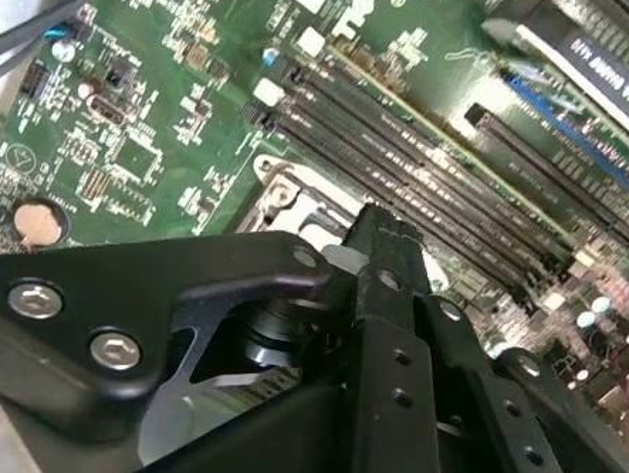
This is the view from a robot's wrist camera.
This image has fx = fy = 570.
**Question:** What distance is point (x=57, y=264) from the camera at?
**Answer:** Looks like 79 mm.

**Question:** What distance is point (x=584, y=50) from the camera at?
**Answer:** Looks like 152 mm.

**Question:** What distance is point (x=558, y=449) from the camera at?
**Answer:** Looks like 97 mm.

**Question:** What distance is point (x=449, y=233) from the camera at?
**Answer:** Looks like 247 mm.

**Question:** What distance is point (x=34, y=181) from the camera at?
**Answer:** Looks like 249 mm.

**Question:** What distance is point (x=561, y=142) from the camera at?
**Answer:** Looks like 230 mm.

